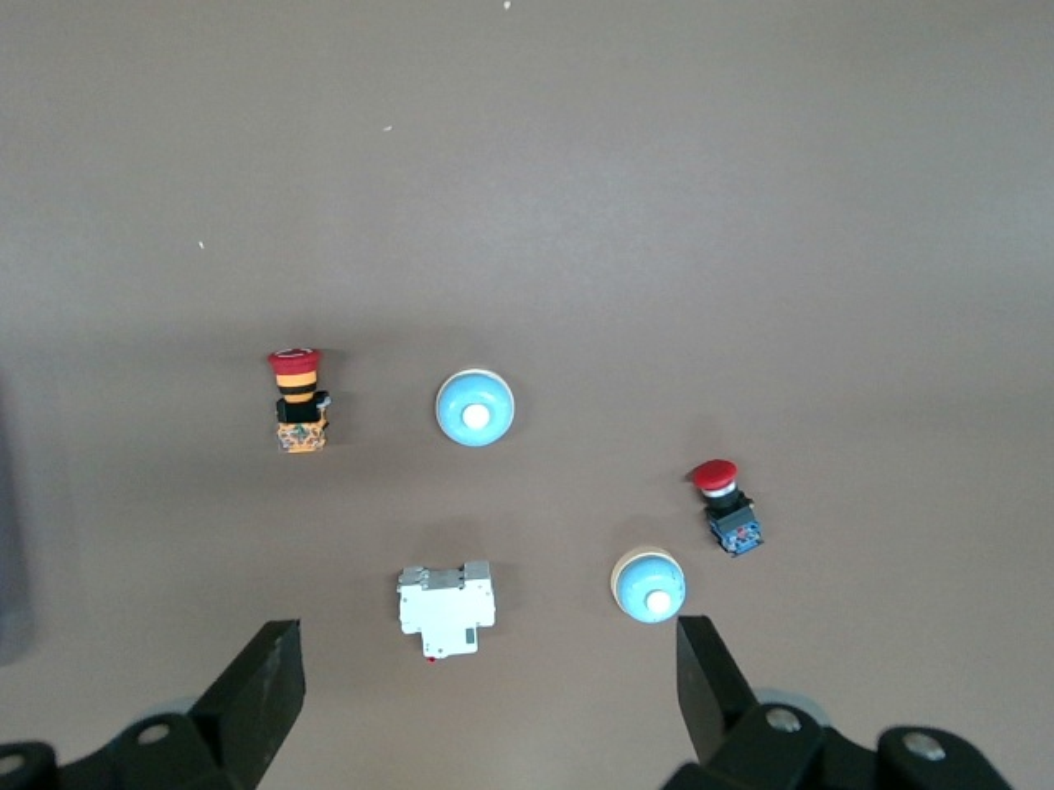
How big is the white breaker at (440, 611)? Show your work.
Real size ≈ 7.8 cm
Edge pixels: (398, 615), (494, 607)
Apparent size = √((494 - 398)² + (615 - 607)²) = 96 px
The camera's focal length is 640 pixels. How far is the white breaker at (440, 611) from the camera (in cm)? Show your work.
Depth = focal length · real size / apparent size = 640 · 7.8 / 96 = 52.0 cm
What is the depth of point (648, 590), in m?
0.54
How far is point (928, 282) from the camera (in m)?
0.55
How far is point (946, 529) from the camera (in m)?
0.60
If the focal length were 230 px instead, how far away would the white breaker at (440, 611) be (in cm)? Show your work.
Depth = focal length · real size / apparent size = 230 · 7.8 / 96 = 18.7 cm
